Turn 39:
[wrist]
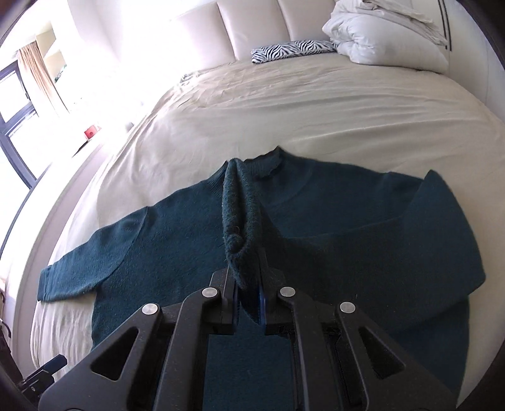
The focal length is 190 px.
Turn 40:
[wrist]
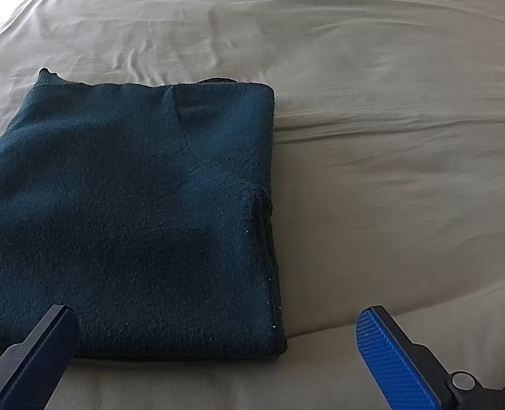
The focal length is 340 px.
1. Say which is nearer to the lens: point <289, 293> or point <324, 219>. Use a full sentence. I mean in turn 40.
In the comparison between point <289, 293> and point <324, 219>, the closer to the camera is point <289, 293>.
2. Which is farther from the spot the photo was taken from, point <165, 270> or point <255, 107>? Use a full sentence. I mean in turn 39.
Checking point <165, 270> against point <255, 107>, the farther from the camera turns out to be point <255, 107>.
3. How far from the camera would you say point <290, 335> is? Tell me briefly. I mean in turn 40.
From the lens, point <290, 335> is about 23.9 centimeters away.
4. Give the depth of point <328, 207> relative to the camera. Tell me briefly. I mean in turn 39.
The photo places point <328, 207> at a depth of 23.1 centimeters.
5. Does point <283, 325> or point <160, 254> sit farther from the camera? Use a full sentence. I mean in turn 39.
Comparing point <283, 325> with point <160, 254>, the object at greater depth is point <160, 254>.
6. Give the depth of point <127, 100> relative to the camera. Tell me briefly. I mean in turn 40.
Point <127, 100> appears at a camera distance of 33.1 centimeters.
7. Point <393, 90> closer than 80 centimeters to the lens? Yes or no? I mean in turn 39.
yes
